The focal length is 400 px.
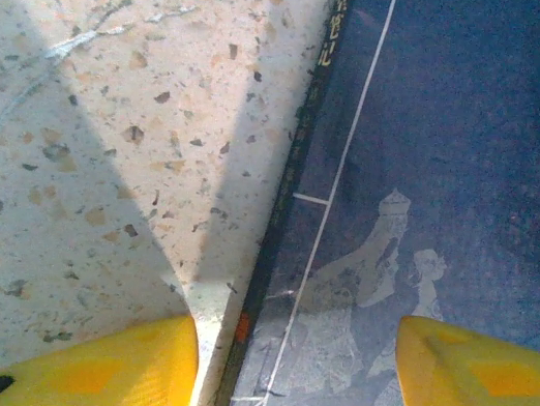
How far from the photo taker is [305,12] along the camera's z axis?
0.282 feet

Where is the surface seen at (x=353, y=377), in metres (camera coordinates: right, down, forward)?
(0.022, 0.046, 0.107)

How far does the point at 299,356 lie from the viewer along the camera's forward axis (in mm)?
100

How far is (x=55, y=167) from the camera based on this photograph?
0.076m

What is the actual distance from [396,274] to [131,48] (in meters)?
0.081

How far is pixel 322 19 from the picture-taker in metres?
0.088

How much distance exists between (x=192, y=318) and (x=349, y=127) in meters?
0.055

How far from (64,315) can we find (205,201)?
0.036 meters

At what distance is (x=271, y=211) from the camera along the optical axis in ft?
0.312

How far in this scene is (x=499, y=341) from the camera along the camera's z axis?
0.075 m

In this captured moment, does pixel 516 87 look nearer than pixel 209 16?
No

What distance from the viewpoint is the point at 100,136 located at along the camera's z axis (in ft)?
0.255

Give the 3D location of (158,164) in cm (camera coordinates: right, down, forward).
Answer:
(-2.3, -0.8, 8.3)

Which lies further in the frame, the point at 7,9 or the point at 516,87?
the point at 516,87

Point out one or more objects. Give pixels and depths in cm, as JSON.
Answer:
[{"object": "cover", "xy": [423, 147], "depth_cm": 9.5}]

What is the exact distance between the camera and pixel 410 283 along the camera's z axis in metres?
0.106

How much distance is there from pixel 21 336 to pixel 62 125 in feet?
0.139
